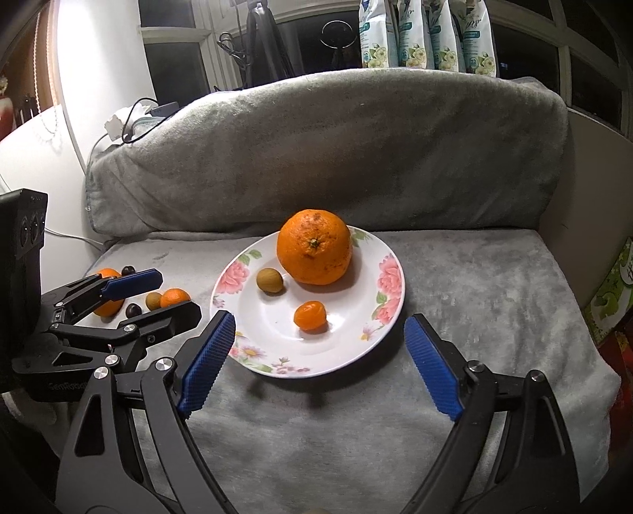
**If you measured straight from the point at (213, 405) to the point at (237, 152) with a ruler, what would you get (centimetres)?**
About 25.9cm.

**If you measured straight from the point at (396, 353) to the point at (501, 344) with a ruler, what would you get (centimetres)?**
About 9.5cm.

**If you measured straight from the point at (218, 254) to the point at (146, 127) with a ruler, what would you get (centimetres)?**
About 24.4cm.

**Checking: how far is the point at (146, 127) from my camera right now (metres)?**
About 0.278m.

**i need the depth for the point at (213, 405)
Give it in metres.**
About 0.159m.

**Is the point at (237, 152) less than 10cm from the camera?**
No.

